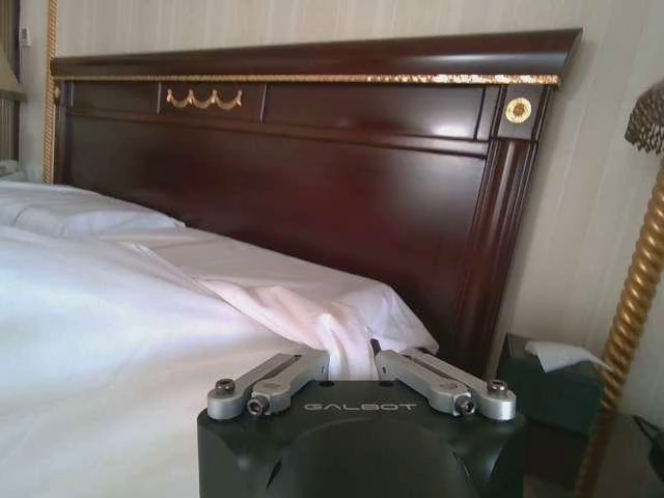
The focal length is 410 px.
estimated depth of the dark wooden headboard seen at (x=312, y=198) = 102.7cm.
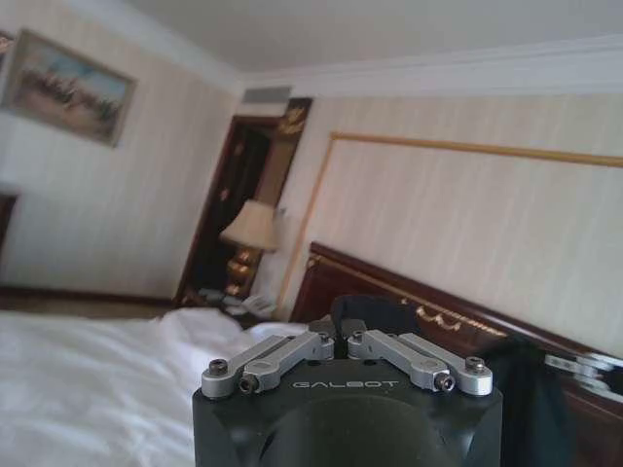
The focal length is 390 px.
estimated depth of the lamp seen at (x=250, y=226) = 277.6cm.
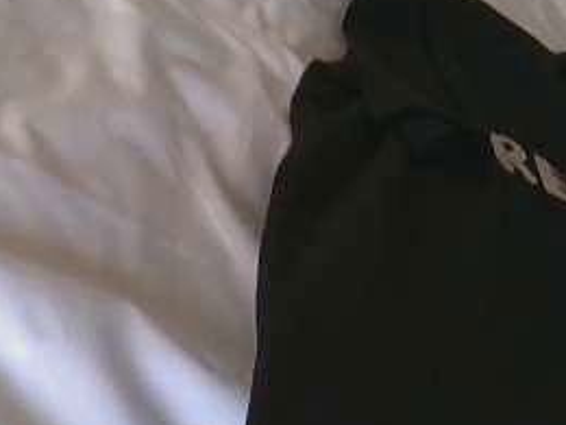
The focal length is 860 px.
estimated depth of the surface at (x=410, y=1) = 68.8cm.
